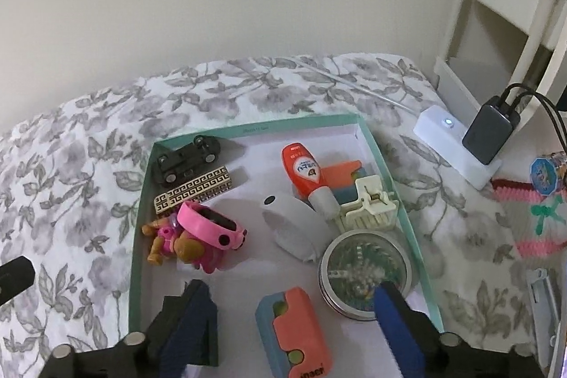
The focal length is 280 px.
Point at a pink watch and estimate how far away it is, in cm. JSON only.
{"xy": [209, 228], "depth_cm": 19.0}
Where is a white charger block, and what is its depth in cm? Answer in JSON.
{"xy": [455, 144], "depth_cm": 26.4}
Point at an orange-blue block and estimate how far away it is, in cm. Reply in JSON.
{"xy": [296, 335], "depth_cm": 17.4}
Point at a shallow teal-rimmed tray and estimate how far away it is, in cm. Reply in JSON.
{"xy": [144, 208], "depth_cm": 22.8}
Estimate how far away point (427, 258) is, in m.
0.223
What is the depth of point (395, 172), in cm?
27.4
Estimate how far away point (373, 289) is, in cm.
18.4
